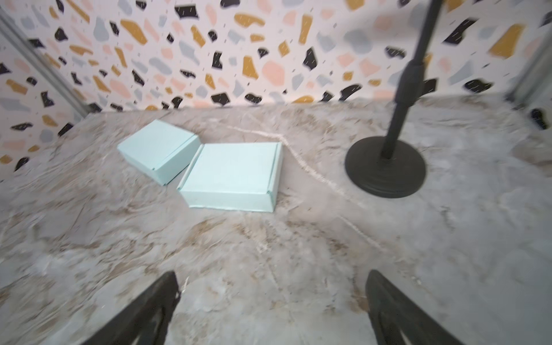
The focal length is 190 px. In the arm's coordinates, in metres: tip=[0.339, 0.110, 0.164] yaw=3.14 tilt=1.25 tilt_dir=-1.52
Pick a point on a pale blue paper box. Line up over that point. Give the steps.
Pale blue paper box: at (231, 178)
Where the gripper would land: (295, 330)
Offset right in the picture ~ -0.077 m
Offset up in the picture ~ 0.172 m
Picture right, in the arm's axes = (cos(yaw), sin(yaw)) = (cos(3.14), sin(3.14)) = (-1.000, 0.002)
Picture up, in the arm's axes = (-sin(yaw), cos(yaw)) = (-0.002, -1.000)
Move = offset right * picture right + offset up * picture up = -0.077 * (-1.000, 0.002) + 0.172 * (-0.002, -1.000) = (0.077, -0.172) m
Goal = tip + move = (0.339, 0.110) + (0.077, -0.172) = (0.416, -0.062) m
Distance to move = sqrt(0.077**2 + (-0.172)**2) = 0.188 m
Lined up to begin with (within 0.02 m)? 0.188 >= 0.02, so no
